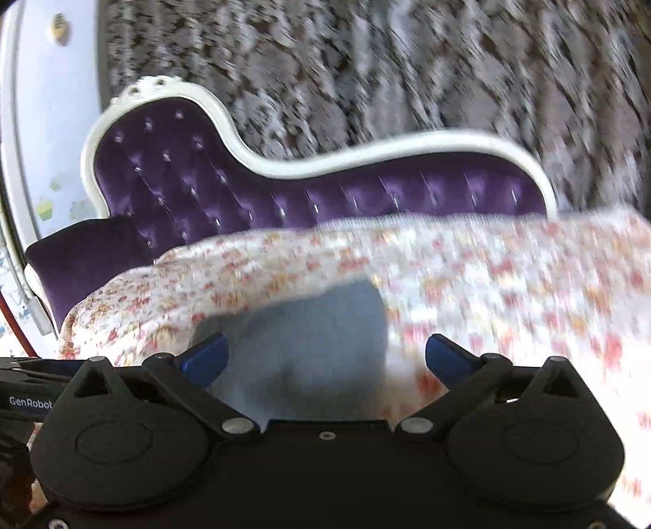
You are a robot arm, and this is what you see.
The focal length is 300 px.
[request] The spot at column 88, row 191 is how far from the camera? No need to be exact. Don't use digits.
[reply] sixty-four centimetres
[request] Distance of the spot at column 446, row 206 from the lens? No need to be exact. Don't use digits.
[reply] sixty-three centimetres
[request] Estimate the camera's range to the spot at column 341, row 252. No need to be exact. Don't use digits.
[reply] fifty-four centimetres
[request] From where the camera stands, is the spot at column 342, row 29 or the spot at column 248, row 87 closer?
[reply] the spot at column 342, row 29
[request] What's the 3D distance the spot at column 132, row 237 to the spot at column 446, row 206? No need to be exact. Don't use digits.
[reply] eighty-one centimetres
